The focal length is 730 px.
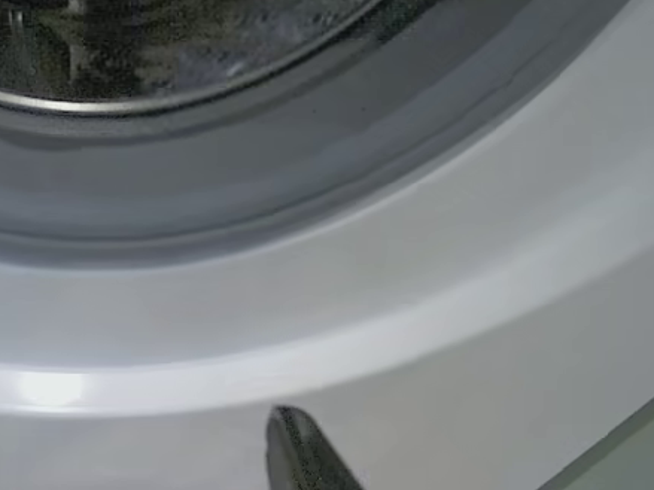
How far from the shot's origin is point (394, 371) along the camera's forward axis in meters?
0.328

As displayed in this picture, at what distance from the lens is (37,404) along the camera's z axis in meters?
0.301

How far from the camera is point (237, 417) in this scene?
330 millimetres

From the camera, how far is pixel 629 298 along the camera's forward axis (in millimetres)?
322

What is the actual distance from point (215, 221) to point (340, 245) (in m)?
0.051

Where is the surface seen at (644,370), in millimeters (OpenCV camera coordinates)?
(137, 57, 365)

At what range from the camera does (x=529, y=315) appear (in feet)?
1.034

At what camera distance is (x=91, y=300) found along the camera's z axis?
0.284 metres

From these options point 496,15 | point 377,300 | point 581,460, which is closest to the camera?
point 496,15

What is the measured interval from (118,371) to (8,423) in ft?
0.186

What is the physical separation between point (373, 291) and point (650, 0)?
132 mm

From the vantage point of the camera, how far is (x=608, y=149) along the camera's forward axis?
28.5 cm

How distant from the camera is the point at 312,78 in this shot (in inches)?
11.43

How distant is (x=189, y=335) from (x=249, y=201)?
0.075m

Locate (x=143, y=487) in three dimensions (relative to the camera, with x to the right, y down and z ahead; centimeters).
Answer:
(-9.3, 12.8, 36.4)

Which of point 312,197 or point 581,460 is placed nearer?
point 312,197

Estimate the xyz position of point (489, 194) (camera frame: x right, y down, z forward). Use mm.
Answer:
(56, -17, 290)

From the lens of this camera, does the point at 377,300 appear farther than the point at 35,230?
Yes

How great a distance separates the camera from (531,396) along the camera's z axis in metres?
0.364

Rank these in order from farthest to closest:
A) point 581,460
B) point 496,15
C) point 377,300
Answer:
point 581,460 → point 377,300 → point 496,15
